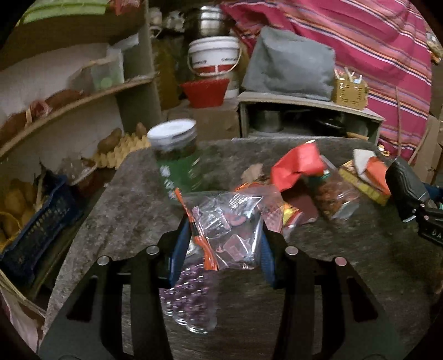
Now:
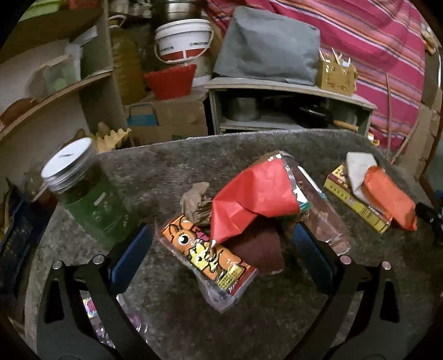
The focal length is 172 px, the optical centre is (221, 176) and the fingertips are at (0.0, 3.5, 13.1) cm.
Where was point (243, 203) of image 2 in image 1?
[292, 168]
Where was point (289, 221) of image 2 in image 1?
[319, 185]
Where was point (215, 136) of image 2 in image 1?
[255, 138]
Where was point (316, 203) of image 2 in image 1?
[334, 176]
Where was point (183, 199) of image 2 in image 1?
[243, 174]
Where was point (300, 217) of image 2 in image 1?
[325, 183]
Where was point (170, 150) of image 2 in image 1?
[221, 146]
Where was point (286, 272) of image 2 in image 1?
[319, 223]
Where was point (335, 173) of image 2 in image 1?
[346, 164]
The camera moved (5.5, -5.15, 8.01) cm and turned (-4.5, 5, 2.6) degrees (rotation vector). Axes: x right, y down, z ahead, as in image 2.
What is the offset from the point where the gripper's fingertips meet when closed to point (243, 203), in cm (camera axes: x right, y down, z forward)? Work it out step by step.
In image 1: (292, 168)
Lens distortion: small
Corrected for the turn = (292, 168) rotated by (4.5, -5, -2.6) degrees = (275, 152)
Parallax in y = 152 - 203 = -51 px
Pixels from centre = 152 - 176 = -24 px
Depth = (focal length * move down - pixels from centre * move ahead) / parallax = (172 * (-5.15) - (-24) * 8.01) / (-51) = (-885.8 - (-192.24)) / (-51) = -693.56 / (-51) = 13.6 cm
Right of the camera = (x - centre x) * depth / focal length = (243 - 221) * 13.6 / 172 = 1.7 cm
Down from the camera = (y - centre y) * depth / focal length = (203 - 176) * 13.6 / 172 = 2.1 cm
From the fingertips = (right, down, depth) - fingertips = (1.7, 2.1, 13.6) - (0.0, 3.5, 13.1) = (1.7, -1.4, 0.5) cm
If I closed now, would that point be between the fingertips? maybe
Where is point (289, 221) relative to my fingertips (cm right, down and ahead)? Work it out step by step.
In image 1: (319, 185)
Lens distortion: large, but it mostly cancels out here
Corrected for the turn = (319, 185) rotated by (4.5, -5, -2.6) degrees = (300, 167)
Parallax in y = 167 - 221 = -54 px
Pixels from centre = 167 - 176 = -9 px
Depth = (focal length * move down - pixels from centre * move ahead) / parallax = (172 * (-5.15) - (-9) * 8.01) / (-54) = (-885.8 - (-72.09)) / (-54) = -813.71 / (-54) = 15.1 cm
Right of the camera ~ 6.5 cm
Down from the camera ~ 4.3 cm
From the fingertips = (right, down, depth) - fingertips = (6.5, 4.3, 15.1) - (0.0, 3.5, 13.1) = (6.5, 0.8, 2.0) cm
If I closed now, would that point be between the fingertips? no
